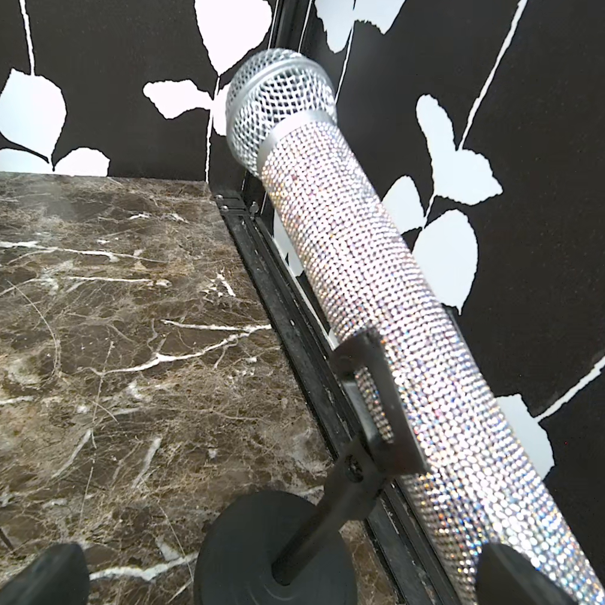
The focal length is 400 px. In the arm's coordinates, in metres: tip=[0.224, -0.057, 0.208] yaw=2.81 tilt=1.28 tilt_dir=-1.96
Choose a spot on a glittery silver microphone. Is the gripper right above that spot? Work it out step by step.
Glittery silver microphone: at (359, 272)
Where the gripper would land: below the picture
Gap right in the picture ~ 0.024 m
Gap up in the picture ~ 0.083 m
Picture right, in the arm's axes = (cos(yaw), sin(yaw)) = (cos(2.81), sin(2.81)) = (-0.946, 0.326)
Picture up, in the arm's axes = (-sin(yaw), cos(yaw)) = (-0.326, -0.946)
Move = gap right * picture right + gap up * picture up = 0.024 * (-0.946, 0.326) + 0.083 * (-0.326, -0.946) = (-0.050, -0.071) m
New position = tip + move = (0.224, -0.057) + (-0.050, -0.071) = (0.174, -0.128) m
Length of the move = sqrt((-0.050)**2 + (-0.071)**2) = 0.087 m
Lined up (within 0.02 m)? 0.087 >= 0.02, so no
